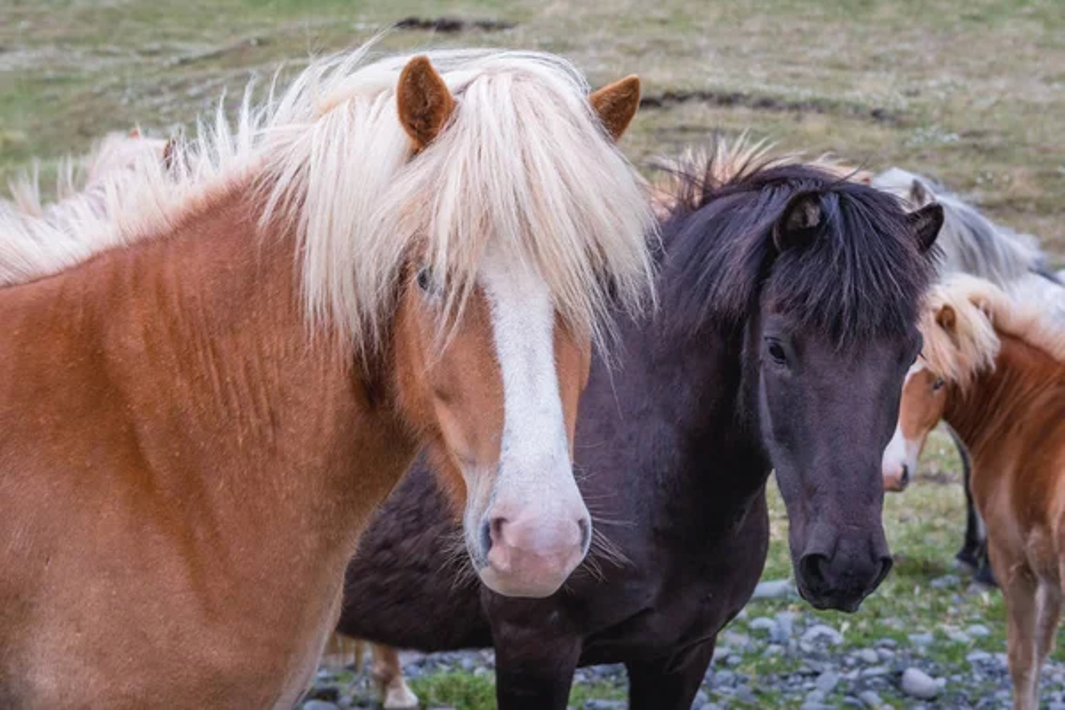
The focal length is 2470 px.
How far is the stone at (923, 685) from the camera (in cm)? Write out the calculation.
Edges: (901, 674), (938, 695)
True size ≈ 21.8 cm
Apparent size = √((938 − 901)² + (695 − 674)²) = 43 px
Distance from the camera = focal length × true size / apparent size = 2470 × 21.8 / 43 = 1252.2 cm
